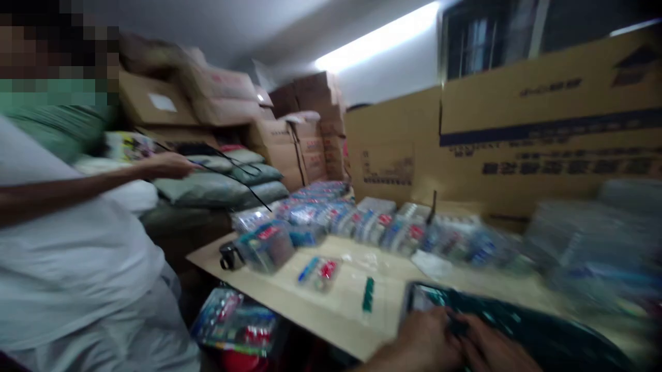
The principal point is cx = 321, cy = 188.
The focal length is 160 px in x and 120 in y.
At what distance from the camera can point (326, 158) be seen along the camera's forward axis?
243.2 cm

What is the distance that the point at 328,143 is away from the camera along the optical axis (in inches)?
89.20

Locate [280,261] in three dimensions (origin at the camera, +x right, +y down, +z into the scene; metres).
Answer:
(-0.150, 0.351, 0.596)

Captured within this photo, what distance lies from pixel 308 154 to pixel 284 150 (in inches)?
14.92

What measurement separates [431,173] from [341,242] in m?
0.521

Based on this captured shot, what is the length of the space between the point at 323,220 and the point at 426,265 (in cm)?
42.5

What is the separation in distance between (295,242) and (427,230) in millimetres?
501

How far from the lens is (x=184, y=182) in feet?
2.910

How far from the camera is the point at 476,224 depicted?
579mm

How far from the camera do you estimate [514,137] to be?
49.4 cm

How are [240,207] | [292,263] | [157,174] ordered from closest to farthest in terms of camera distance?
[157,174] < [292,263] < [240,207]

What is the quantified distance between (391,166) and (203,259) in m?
1.005

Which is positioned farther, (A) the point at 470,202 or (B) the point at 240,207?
(B) the point at 240,207

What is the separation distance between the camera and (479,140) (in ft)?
1.754

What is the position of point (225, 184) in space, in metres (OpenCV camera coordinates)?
(-0.590, -0.031, 1.013)

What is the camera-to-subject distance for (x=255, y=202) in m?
1.311

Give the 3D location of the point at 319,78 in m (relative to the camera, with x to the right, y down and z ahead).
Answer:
(-0.021, -1.663, 1.872)

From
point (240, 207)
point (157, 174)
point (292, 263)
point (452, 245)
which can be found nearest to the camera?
point (157, 174)

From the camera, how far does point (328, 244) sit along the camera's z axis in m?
0.695

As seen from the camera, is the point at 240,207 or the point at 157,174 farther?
the point at 240,207

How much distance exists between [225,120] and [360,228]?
58.10 inches

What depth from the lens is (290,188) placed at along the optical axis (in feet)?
5.819
